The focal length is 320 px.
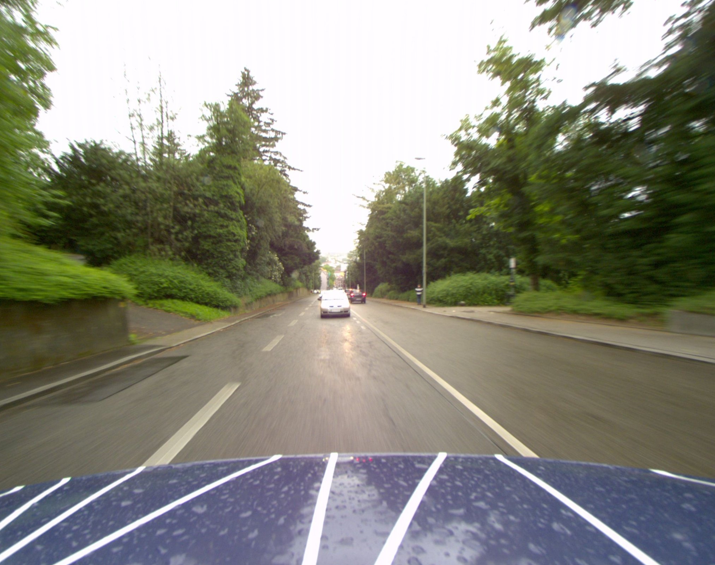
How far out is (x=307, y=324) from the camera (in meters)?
15.2

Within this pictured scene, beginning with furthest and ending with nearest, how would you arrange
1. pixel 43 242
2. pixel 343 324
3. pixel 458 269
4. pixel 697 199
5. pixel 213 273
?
1. pixel 43 242
2. pixel 458 269
3. pixel 213 273
4. pixel 343 324
5. pixel 697 199

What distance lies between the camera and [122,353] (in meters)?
8.64

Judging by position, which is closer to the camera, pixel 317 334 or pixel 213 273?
pixel 317 334

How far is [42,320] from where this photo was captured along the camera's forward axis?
636 centimetres

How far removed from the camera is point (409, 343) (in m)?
9.46

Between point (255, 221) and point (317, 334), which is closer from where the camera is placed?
point (317, 334)

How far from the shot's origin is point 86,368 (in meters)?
6.92

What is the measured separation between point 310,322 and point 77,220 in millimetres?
16643

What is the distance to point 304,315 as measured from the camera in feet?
68.7

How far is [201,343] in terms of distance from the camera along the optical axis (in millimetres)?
10902

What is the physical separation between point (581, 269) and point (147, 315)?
18.0 metres

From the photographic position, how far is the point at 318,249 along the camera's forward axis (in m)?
47.6

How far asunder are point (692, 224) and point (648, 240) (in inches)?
65.5

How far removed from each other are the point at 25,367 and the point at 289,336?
276 inches

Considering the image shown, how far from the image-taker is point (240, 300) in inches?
842

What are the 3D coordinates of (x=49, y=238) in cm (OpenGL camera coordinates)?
(-2655, 377, -2581)

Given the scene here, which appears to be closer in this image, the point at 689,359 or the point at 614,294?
the point at 689,359

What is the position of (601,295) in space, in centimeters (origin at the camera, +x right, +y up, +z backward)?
(828, -47, -1164)

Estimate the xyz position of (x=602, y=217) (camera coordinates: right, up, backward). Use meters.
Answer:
(7.05, 1.87, -9.93)

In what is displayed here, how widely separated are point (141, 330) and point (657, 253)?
1684cm

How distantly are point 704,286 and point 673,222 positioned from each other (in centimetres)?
173

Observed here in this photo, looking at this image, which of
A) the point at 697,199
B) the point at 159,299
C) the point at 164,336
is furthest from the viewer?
the point at 159,299
